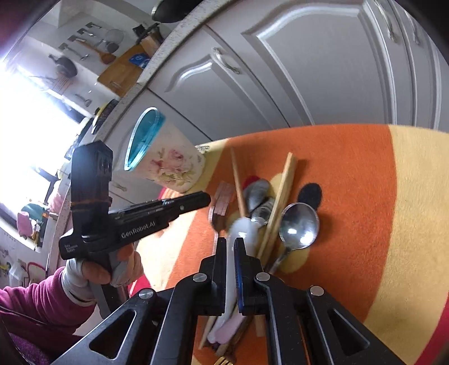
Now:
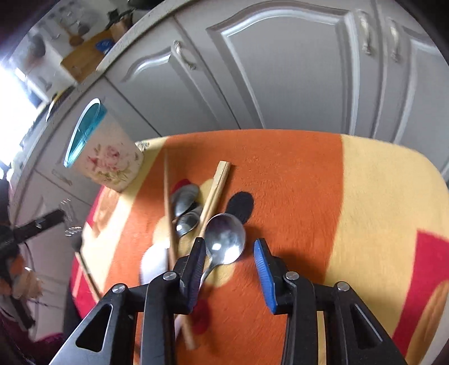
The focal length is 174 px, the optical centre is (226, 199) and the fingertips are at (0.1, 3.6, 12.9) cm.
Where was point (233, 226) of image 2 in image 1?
[306, 215]
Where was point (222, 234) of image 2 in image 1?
[297, 223]
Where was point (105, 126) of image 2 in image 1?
[166, 131]
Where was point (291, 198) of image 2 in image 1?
[354, 186]
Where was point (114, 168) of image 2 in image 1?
[178, 169]
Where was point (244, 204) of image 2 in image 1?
[313, 194]
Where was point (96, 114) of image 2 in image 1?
[156, 119]
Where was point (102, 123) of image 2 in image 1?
[163, 128]
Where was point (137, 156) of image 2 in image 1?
[199, 158]
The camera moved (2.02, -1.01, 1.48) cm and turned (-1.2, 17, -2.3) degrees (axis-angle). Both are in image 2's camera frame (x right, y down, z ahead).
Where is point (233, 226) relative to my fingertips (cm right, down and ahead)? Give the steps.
Same point in image 1: (306, 215)
Lens distortion: too large to triangulate
Depth by eye ≈ 13.7 cm
Right of the camera = (x - centre x) · depth / focal length = (233 - 226) · 13.7 / 174 = 0.6 cm
Down from the camera = (y - centre y) · depth / focal length = (226 - 199) · 13.7 / 174 = 2.1 cm
From the fingertips = (right, down, depth) - fingertips = (0.6, 2.1, 13.7) - (0.1, 3.6, 12.9) = (0.5, -1.5, 0.8) cm
If I closed now, would that point be between the fingertips? maybe
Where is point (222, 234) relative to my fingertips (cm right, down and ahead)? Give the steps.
Same point in image 1: (297, 223)
Lens distortion: too large to triangulate
Depth by eye ≈ 13.6 cm
Right of the camera = (x - centre x) · depth / focal length = (222 - 226) · 13.6 / 174 = -0.3 cm
Down from the camera = (y - centre y) · depth / focal length = (234 - 199) · 13.6 / 174 = 2.7 cm
From the fingertips = (right, down, depth) - fingertips = (-0.3, 2.7, 13.6) - (0.1, 3.6, 12.9) = (-0.4, -0.9, 0.7) cm
If I closed now, would that point be between the fingertips? maybe
